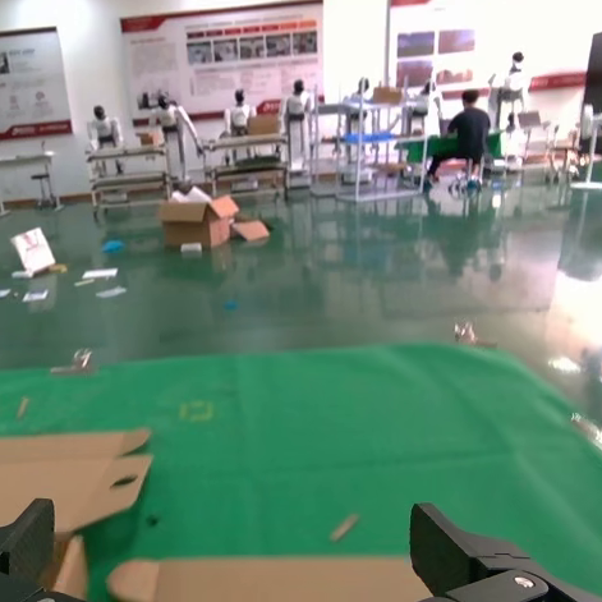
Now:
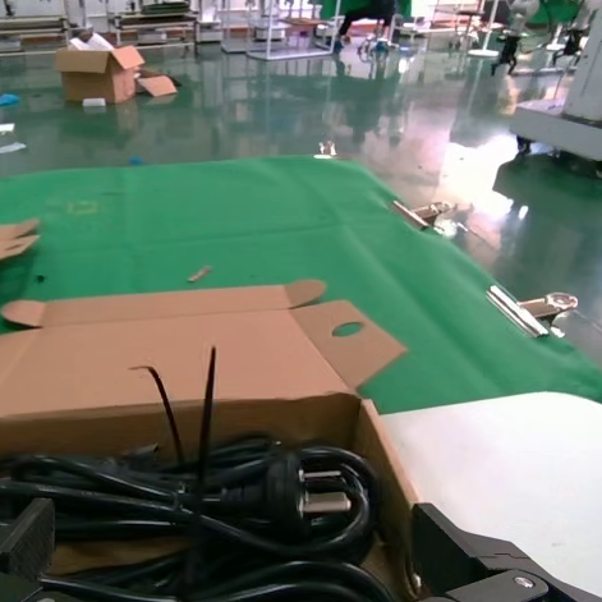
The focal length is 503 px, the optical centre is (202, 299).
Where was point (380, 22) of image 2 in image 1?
[469, 161]
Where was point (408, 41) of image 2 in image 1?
[500, 177]
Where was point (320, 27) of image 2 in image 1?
[407, 169]
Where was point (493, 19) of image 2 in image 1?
[594, 153]
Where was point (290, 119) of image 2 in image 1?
[385, 259]
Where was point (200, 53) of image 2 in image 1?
[289, 197]
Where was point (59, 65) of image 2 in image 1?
[161, 216]
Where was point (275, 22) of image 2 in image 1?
[362, 167]
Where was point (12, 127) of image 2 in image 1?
[115, 271]
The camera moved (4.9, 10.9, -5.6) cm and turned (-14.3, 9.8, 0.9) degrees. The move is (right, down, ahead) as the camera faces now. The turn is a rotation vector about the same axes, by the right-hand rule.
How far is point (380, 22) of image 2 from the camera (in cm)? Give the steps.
In image 1: (469, 161)
Lens distortion: small
Corrected for the turn = (469, 161) rotated by (14.3, -9.8, -0.9) degrees = (385, 26)
Parallax in x = 385 − 380 = 5 px, too small to triangulate
Depth by eye ≈ 599.5 cm
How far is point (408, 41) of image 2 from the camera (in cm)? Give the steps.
In image 1: (500, 177)
Lens distortion: small
Corrected for the turn = (500, 177) rotated by (14.3, -9.8, -0.9) degrees = (412, 45)
Parallax in x = 412 − 408 = 4 px, too small to triangulate
Depth by eye ≈ 670.8 cm
